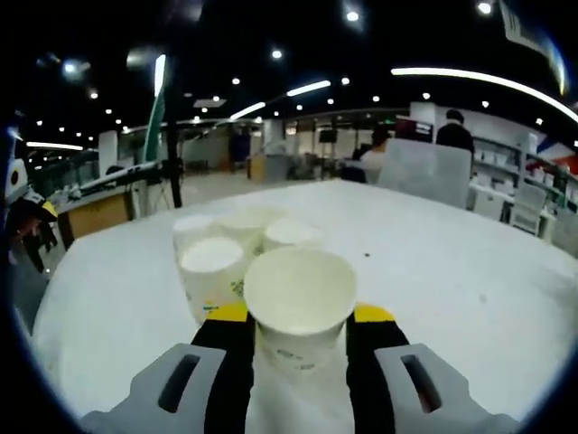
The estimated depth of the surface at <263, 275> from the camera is 0.10 m.
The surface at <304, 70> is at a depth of 3.18 m.
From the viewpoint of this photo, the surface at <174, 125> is 0.52 m away.
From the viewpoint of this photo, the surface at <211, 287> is 0.11 m away.
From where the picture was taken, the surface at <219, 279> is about 0.11 m away.
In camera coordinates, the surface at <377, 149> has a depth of 1.69 m.
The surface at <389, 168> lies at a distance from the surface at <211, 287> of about 0.93 m.
